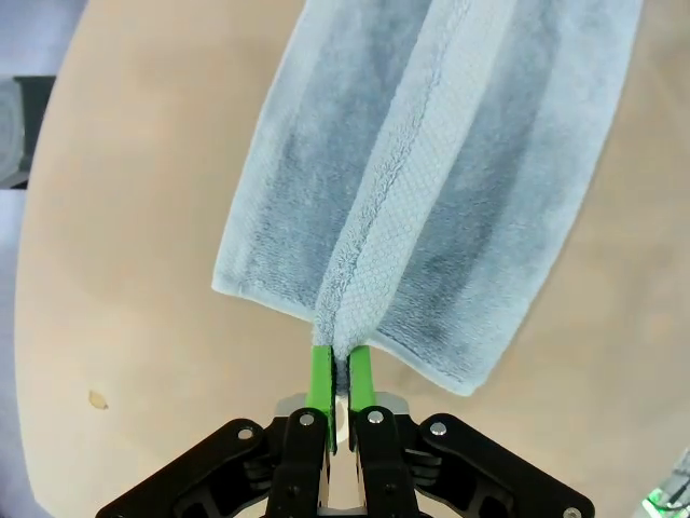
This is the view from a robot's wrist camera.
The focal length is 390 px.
(1) I want to know how far the surface at column 395, row 64 is from the camera.
Solution: 185 millimeters
(2) I need the actual distance from the surface at column 232, row 281 to the surface at column 67, row 98, not the on-screen one.
Solution: 173 millimeters
(3) Could you estimate how far the surface at column 350, row 14 is from the camera?
Solution: 181 millimeters
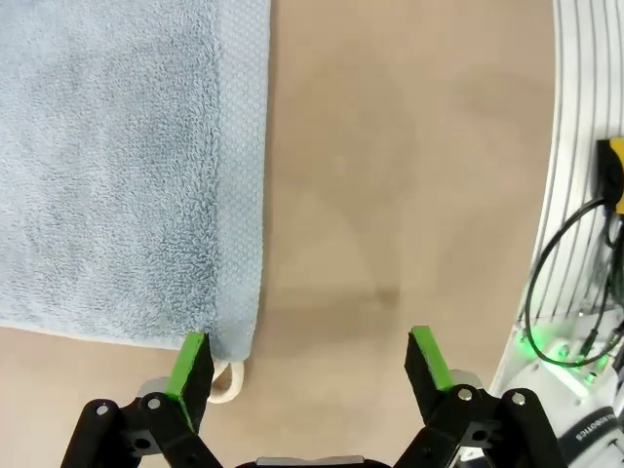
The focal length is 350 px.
(4) I want to know how far the surface at column 287, row 403 is from the camera.
Solution: 170 millimeters
(5) I need the actual distance from the surface at column 146, row 329 to the surface at column 531, row 142, not the on-screen one.
Solution: 198 millimeters
(6) Could you estimate how far the surface at column 254, row 215 is from the camera?
Solution: 134 millimeters
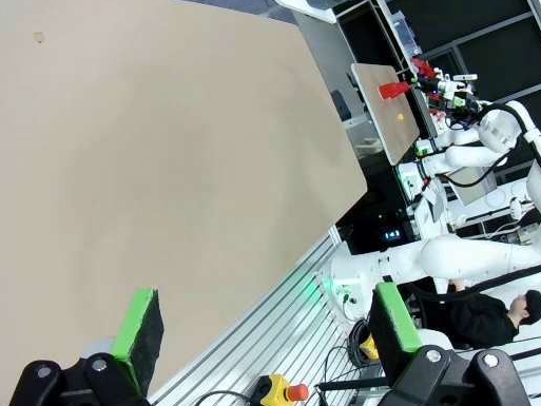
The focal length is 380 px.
(7) I want to know how far the surface at column 104, row 282 is from the camera.
Solution: 427 millimeters
(8) I need the actual distance from the surface at column 177, row 233 to the surface at column 167, row 98, not the on-screen one.
Solution: 226 millimeters
(9) Could you estimate how far the surface at column 177, row 233 is from the camera?
Solution: 545 millimeters
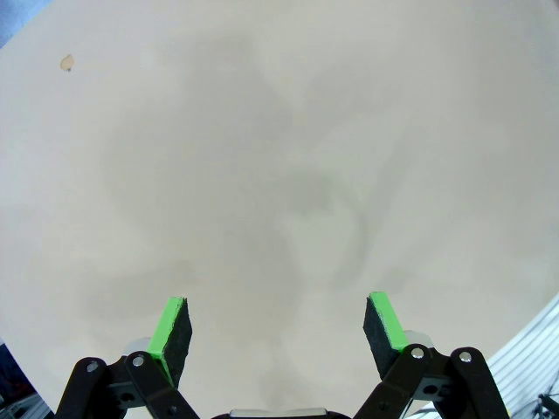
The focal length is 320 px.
(10) I want to know how far the surface at column 489, row 39 is from the camera.
Solution: 250 millimeters
(11) I need the actual distance from the surface at column 489, row 39 to the surface at column 232, row 268, not the on-screen one.
Solution: 353 millimeters
(12) Could you estimate how far the surface at column 381, row 279 is from the camera?
Solution: 262 millimeters
